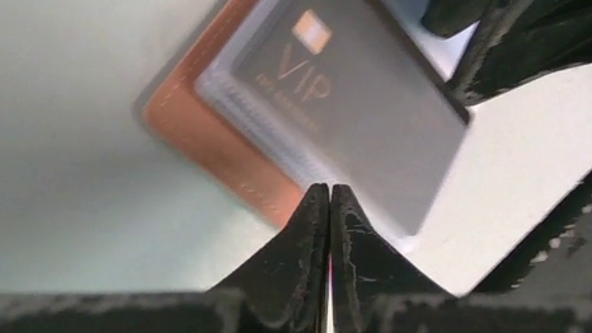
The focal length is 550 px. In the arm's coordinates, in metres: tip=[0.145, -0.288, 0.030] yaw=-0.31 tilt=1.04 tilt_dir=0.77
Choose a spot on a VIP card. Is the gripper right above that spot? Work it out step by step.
VIP card: at (352, 98)
Where the gripper would land: (280, 188)
Gap right in the image ~ 0.020 m
Gap up in the image ~ 0.027 m
Image right, in the arm's axes = (cos(yaw), sin(yaw)) = (cos(-0.31), sin(-0.31)) = (0.952, -0.305)
Image up, in the arm's axes = (-sin(yaw), cos(yaw)) = (0.305, 0.952)
Move = gap right * image right + gap up * image up = 0.020 * (0.952, -0.305) + 0.027 * (0.305, 0.952) = (0.027, 0.020) m
Goal = tip + move = (0.145, -0.288) + (0.027, 0.020) = (0.172, -0.268) m
Length of the move = sqrt(0.027**2 + 0.020**2) = 0.034 m
Lined up (within 0.02 m)? 0.034 >= 0.02, so no
